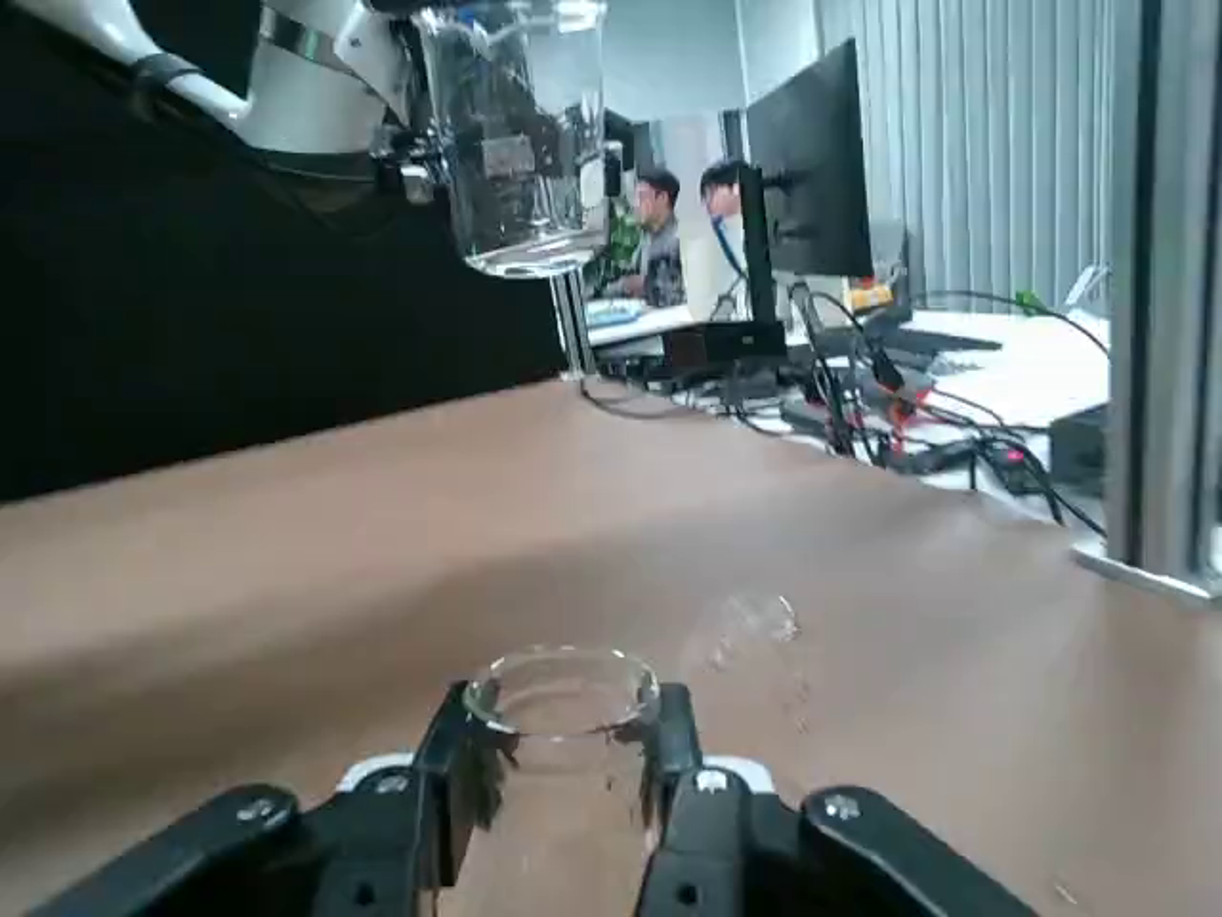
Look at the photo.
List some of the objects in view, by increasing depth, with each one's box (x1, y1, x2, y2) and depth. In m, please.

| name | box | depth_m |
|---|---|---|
| black box | [1050, 405, 1107, 497] | 0.558 |
| black box | [663, 321, 789, 373] | 1.123 |
| black keyboard | [878, 327, 1002, 355] | 1.163 |
| black computer monitor | [747, 40, 874, 279] | 1.174 |

